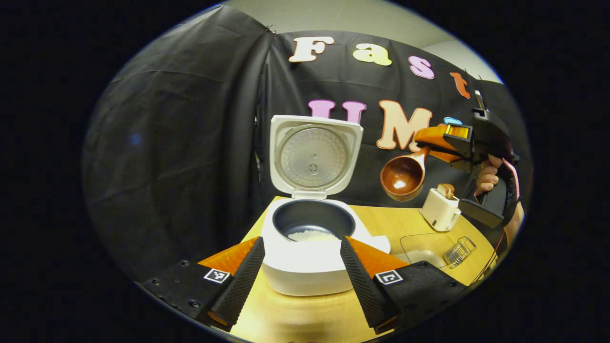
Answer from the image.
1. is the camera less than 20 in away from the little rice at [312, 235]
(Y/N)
Y
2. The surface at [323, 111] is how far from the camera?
The depth is 27.8 in.
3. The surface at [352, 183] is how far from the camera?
30.5 in, roughly.
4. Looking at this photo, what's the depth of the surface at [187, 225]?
15.7 in or so.
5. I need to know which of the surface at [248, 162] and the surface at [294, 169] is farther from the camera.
Farther: the surface at [248, 162]
